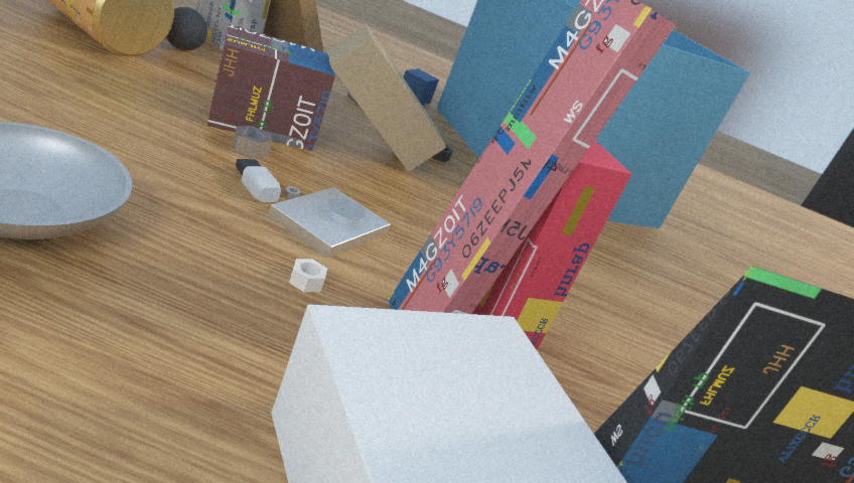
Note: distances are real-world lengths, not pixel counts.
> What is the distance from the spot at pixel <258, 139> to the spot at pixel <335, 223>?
111 millimetres
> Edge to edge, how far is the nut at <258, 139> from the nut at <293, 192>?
49 millimetres
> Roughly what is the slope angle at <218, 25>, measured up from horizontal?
90°
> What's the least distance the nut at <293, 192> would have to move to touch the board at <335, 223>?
7 millimetres
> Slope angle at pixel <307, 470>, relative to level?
90°
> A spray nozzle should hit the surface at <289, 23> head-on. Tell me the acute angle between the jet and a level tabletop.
29°
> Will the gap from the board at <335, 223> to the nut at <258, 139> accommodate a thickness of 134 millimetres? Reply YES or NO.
NO
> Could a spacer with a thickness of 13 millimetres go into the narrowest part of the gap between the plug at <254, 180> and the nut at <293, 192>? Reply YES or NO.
NO
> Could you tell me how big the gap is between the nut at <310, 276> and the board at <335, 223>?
25 millimetres
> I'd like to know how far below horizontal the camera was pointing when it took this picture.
27°
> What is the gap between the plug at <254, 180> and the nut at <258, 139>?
24 millimetres
